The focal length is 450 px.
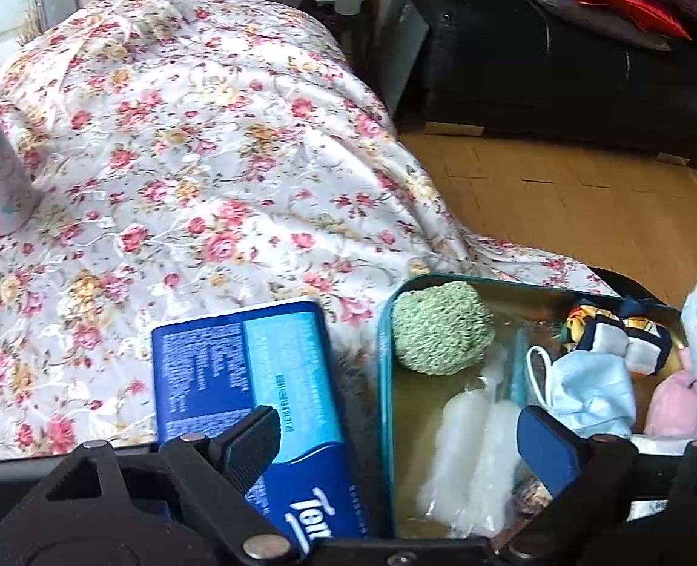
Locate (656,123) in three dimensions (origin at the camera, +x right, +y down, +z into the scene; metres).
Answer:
(0.830, -0.462, 0.983)

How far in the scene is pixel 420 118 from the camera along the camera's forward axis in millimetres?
1036

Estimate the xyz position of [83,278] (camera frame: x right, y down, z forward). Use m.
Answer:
(-0.207, -0.006, 0.309)

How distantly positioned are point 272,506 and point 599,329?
0.775 ft

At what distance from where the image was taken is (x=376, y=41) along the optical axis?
108.8cm

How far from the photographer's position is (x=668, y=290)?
0.843 m

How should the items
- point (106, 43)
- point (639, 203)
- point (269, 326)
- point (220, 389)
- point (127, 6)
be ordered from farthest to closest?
point (639, 203) > point (127, 6) > point (106, 43) > point (269, 326) > point (220, 389)

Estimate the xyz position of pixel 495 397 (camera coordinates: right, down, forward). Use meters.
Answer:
(0.087, 0.068, 0.254)

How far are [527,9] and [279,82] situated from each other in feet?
2.373

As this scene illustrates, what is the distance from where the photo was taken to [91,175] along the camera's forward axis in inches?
14.65

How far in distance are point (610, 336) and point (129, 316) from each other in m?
0.335

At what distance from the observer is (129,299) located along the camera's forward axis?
0.989 ft

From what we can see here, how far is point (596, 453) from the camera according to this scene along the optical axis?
3.27 inches

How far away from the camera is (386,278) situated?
0.310 metres

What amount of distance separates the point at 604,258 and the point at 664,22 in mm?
601

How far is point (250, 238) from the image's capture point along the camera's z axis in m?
0.329

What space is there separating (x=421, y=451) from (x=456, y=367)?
52mm

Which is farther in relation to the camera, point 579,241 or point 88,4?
point 579,241

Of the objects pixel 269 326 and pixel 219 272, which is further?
pixel 219 272

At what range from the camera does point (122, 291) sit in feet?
1.000

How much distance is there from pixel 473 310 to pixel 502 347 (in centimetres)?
5.9

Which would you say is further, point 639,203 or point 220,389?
point 639,203

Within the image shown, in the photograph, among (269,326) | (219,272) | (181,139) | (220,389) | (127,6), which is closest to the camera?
(220,389)
